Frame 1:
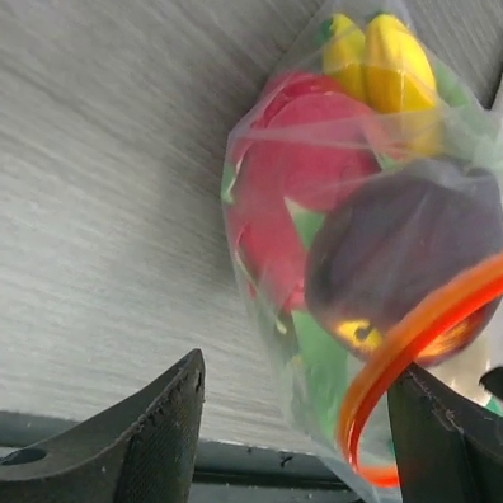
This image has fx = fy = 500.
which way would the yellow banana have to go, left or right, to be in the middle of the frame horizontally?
left
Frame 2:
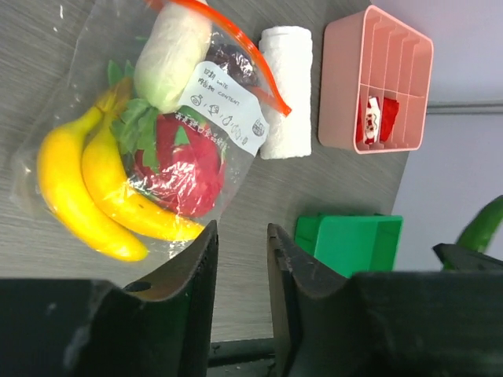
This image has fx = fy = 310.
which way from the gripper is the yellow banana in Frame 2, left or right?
left
